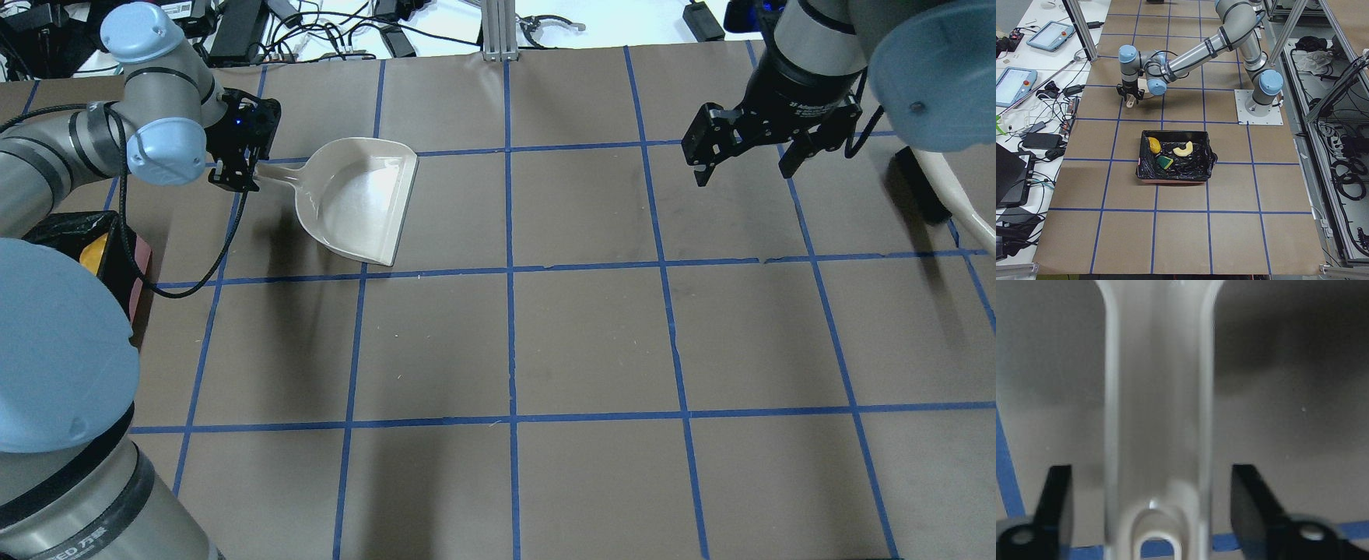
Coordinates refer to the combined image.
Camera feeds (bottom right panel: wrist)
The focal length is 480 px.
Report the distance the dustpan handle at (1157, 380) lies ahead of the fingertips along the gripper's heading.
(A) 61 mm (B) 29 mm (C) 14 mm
C
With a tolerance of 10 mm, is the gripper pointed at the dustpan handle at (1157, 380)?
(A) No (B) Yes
A
